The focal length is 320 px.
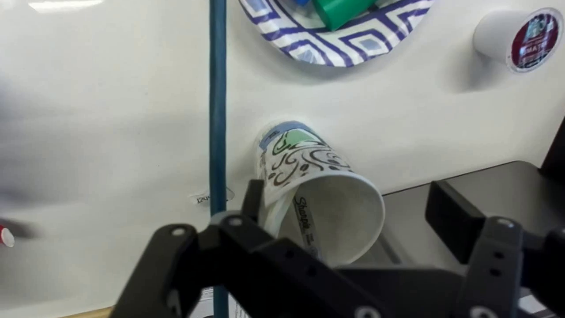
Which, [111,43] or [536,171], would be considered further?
[536,171]

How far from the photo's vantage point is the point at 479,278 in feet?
0.266

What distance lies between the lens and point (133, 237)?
32.1cm

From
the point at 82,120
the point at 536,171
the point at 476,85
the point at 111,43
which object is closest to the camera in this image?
the point at 111,43

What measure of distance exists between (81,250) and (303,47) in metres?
0.283

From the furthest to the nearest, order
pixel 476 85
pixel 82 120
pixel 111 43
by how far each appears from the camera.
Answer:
1. pixel 476 85
2. pixel 82 120
3. pixel 111 43

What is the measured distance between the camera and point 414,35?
275mm

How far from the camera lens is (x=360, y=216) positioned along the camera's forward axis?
239 mm

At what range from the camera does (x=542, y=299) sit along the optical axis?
113 millimetres

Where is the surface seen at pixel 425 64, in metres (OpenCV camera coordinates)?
(0.126, -0.086, 0.291)

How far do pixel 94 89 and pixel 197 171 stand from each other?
0.342ft

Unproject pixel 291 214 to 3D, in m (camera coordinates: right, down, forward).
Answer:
(0.005, 0.041, 0.243)

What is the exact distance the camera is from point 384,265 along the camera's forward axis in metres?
0.317

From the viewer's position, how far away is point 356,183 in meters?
0.217

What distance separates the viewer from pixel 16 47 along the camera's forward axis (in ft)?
0.721

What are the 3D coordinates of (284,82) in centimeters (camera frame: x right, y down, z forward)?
(0.0, -6.5, 27.2)

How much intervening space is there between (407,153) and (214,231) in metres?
0.273

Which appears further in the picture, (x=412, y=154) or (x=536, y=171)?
(x=536, y=171)

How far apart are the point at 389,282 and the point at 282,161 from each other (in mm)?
140

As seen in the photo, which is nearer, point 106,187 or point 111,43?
point 111,43

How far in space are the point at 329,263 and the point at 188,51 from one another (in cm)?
19.0

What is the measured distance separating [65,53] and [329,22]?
0.188 m

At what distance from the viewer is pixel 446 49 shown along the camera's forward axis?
0.944ft
